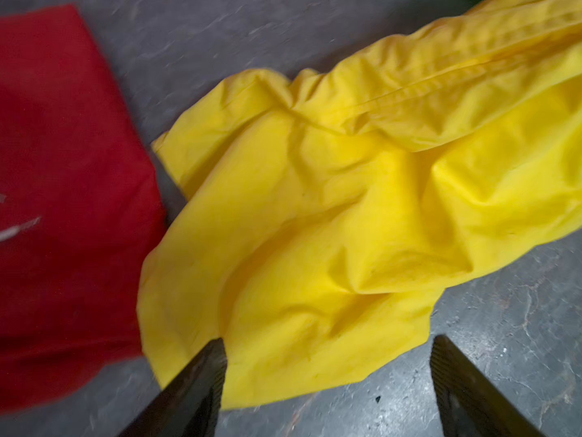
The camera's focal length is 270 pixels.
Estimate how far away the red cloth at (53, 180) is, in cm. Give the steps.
Real size ≈ 31.0 cm
Edges: (53, 8), (53, 399)
Apparent size = 399 - 8 = 391 px
Distance from the camera = focal length × real size / apparent size = 270 × 31.0 / 391 = 21.4 cm
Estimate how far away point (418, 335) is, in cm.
21.8
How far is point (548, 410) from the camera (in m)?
0.255
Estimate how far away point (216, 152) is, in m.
0.272
